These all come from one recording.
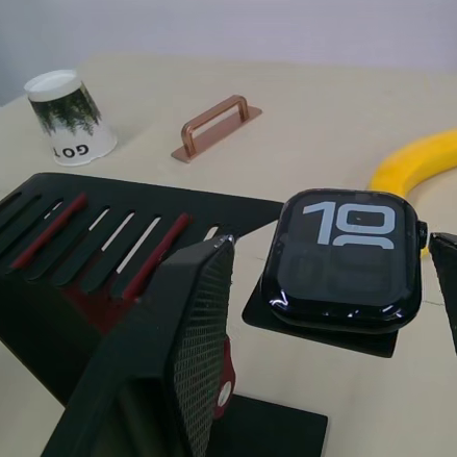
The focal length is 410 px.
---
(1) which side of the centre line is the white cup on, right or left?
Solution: left
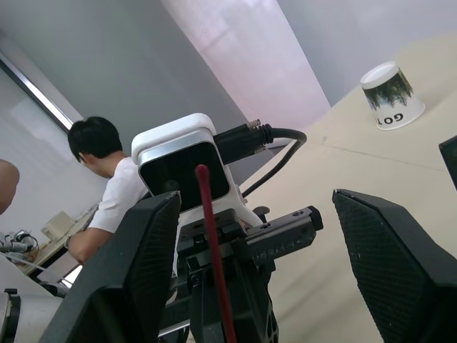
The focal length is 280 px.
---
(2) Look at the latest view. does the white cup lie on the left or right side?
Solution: right
